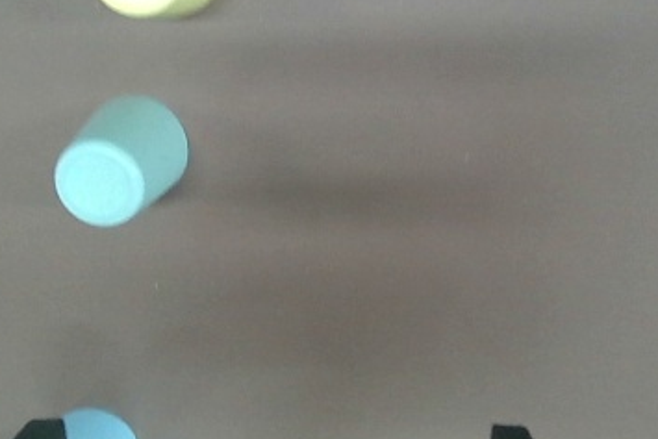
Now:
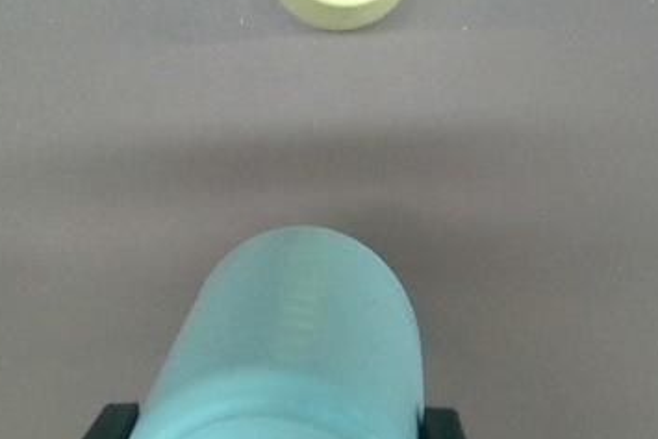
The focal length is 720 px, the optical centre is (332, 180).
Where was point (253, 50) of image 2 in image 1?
[105, 28]
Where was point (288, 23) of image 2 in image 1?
hidden
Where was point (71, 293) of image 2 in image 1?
out of view
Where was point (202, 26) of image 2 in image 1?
[68, 9]
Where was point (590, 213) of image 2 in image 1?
[357, 158]
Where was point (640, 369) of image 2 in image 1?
[397, 273]
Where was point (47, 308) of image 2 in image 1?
out of view
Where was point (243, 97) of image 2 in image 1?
[100, 62]
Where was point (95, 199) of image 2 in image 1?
out of view
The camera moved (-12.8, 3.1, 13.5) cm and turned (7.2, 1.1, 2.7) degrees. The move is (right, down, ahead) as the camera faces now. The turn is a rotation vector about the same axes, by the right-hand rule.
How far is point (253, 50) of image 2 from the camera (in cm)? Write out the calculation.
In image 1: (105, 28)
Lens distortion: small
With the camera's turn undone = (105, 28) rotated by (-7.2, -1.1, -2.7) degrees = (89, 131)
Disparity in x = 89 - 253 = -164 px
Pixels from centre = 89 - 332 = -243 px
Depth = (focal length × move right - pixels from centre × move ahead) / disparity = (720 × (-12.8) - (-243) × 13.5) / (-164) = (-9216 - (-3280.5)) / (-164) = -5935.5 / (-164) = 36.2 cm
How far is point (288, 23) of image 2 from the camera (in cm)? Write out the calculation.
In image 1: hidden, so can't triangulate
Depth by eye ≈ 35.7 cm
